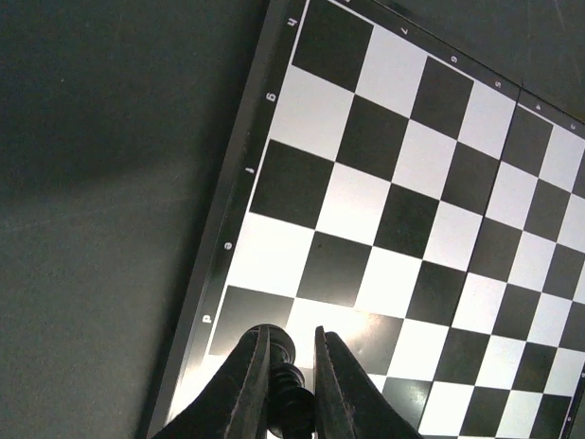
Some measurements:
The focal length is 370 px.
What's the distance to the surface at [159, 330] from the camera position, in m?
roughly 0.162 m

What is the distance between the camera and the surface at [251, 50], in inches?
roughly 6.3 in

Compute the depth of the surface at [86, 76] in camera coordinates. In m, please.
roughly 0.141 m

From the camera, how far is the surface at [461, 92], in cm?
roughly 18.5 cm

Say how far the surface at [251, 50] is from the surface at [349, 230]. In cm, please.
roughly 9.1 cm

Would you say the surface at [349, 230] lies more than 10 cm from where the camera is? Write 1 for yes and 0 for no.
1

